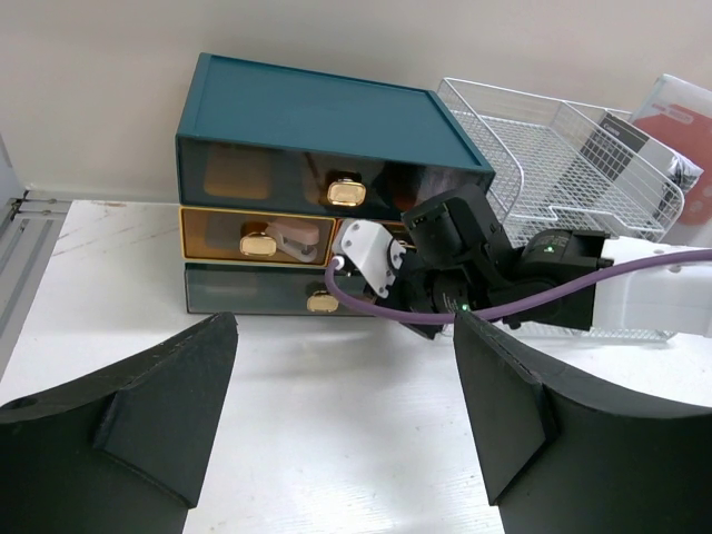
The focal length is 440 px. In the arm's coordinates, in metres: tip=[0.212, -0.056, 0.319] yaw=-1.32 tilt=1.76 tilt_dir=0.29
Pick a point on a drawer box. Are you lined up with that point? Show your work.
Drawer box: pixel (273, 138)
Spot straight below the gripper: below the image
Error right in the image ~ -0.063 m
Error up in the image ~ 0.298 m
Image right, in the arm's axes = (cos(yaw), sin(yaw)) = (cos(-1.32), sin(-1.32)) = (0.248, -0.969)
Image up, in the arm's axes = (-sin(yaw), cos(yaw)) = (0.969, 0.248)
Move = error right * image right + error up * image up = -0.063 * (0.248, -0.969) + 0.298 * (0.969, 0.248) = (0.273, 0.135) m
New position = tip + move = (0.212, -0.056) + (0.273, 0.135) = (0.485, 0.079) m
Distance to move = sqrt(0.273**2 + 0.135**2) = 0.305 m
Lined up (within 0.02 m)? 0.305 >= 0.02, so no
